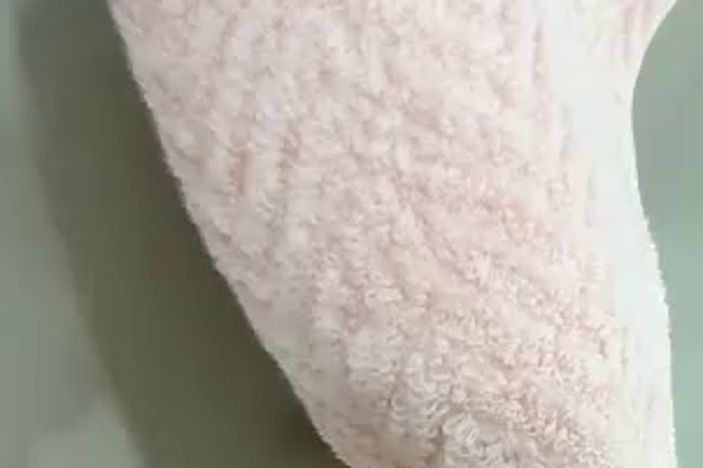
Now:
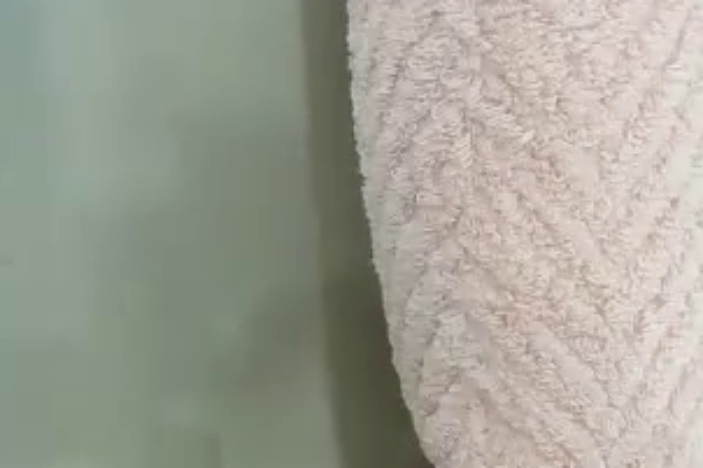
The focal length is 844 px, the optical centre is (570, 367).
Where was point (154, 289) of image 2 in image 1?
out of view
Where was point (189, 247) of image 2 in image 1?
out of view
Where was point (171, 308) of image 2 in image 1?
out of view
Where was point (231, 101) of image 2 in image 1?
out of view
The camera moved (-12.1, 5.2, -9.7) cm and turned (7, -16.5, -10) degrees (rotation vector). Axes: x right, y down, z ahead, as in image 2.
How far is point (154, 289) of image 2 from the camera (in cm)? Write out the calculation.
Same point in image 1: out of view, so can't triangulate
Depth: about 15.3 cm
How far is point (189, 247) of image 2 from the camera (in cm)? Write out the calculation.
Same point in image 1: out of view, so can't triangulate
Depth: about 15.7 cm
